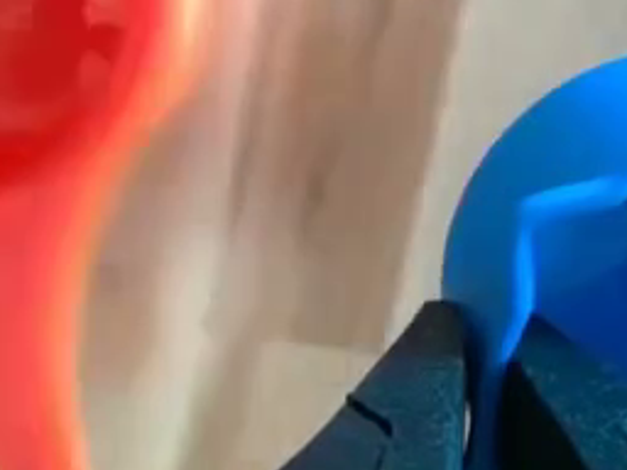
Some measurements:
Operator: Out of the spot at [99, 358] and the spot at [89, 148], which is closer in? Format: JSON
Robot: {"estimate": "spot at [89, 148]"}
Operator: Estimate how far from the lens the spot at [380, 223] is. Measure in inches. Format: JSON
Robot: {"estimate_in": 7.5}
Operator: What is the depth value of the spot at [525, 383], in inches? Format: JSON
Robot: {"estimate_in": 3.1}
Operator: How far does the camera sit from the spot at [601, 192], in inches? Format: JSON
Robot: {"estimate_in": 3.3}
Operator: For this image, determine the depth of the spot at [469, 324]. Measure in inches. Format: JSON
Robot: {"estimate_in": 3.7}
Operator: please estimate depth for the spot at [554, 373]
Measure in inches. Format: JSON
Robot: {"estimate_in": 3.1}
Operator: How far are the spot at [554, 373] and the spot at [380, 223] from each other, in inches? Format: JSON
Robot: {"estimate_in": 4.4}
